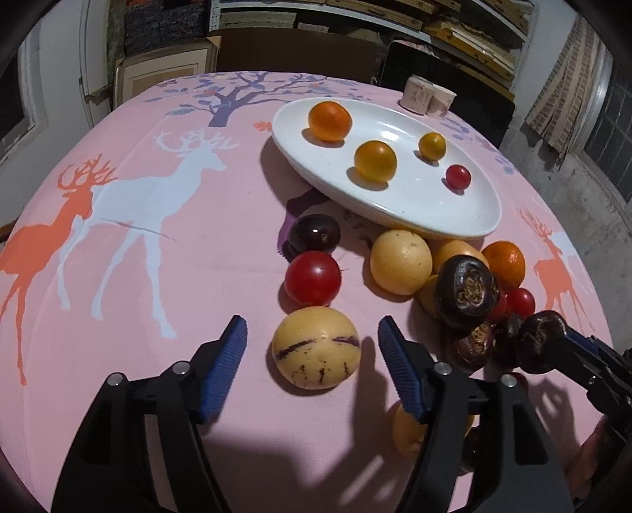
What is the distance between the yellow striped melon @ (316, 347) and the small red tomato @ (458, 176), measured point to point? Measure in m. about 0.24 meters
What is the distance between the white oval plate @ (415, 205) and the point at (438, 354), measured point to point? Measure in m. about 0.13 meters
What is the distance between the point at (198, 109) and the point at (119, 148), measured point to point? Measure in m. about 0.14 meters
What is the distance between the point at (346, 452) and the point at (473, 84), measured point to point? Measure in m. about 1.70 meters
What is the distance between the point at (242, 123) and the point at (351, 214), measured point to point? Measure in m. about 0.20 meters
the depth at the white oval plate @ (415, 205)? Measure in m. about 0.20 meters
does the point at (242, 123) exceed 0.4 meters in distance from the camera
Return a boolean. false
